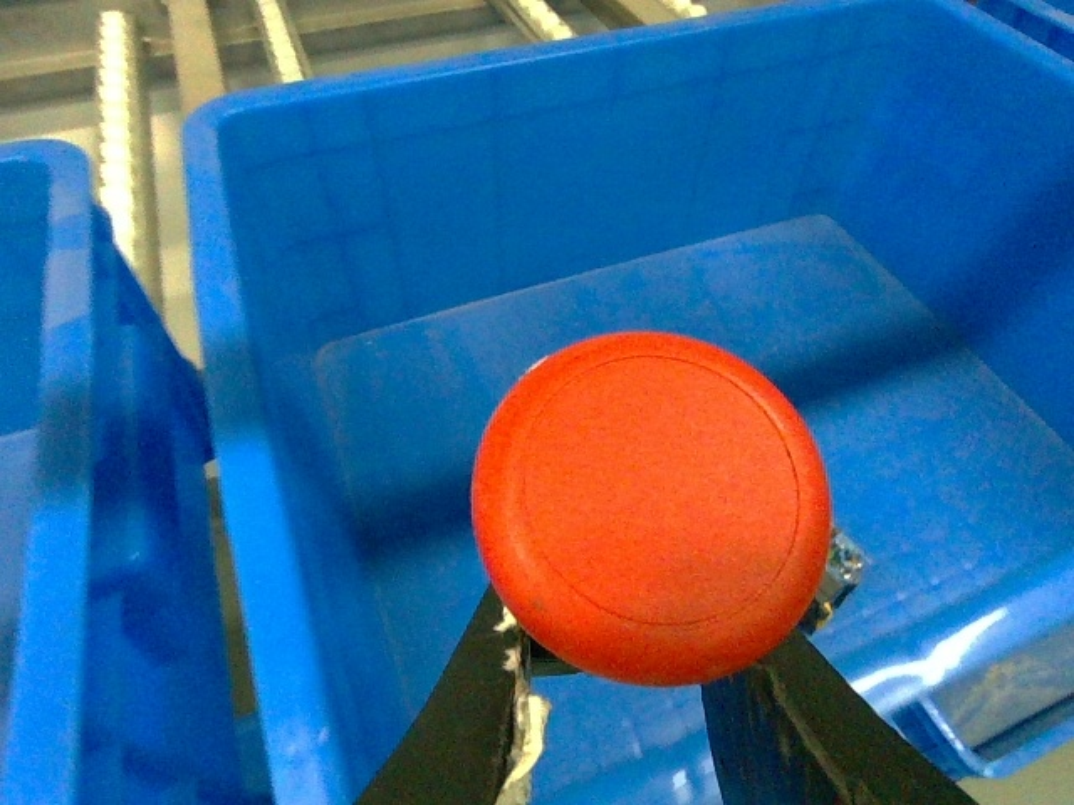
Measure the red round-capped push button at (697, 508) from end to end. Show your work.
Physical size ≈ 3.4 cm
Edge pixels: (474, 508), (829, 508)
Size in the image = 829 - 474 = 355 px
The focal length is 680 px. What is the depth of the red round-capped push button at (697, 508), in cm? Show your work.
Depth = focal length * physical size / size in the image = 680 * 3.4 / 355 = 6.5 cm
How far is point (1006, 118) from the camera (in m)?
0.371
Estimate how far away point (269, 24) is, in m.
0.761
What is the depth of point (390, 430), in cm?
38.8
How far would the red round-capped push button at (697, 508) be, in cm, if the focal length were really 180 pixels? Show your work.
Depth = focal length * physical size / size in the image = 180 * 3.4 / 355 = 1.7 cm
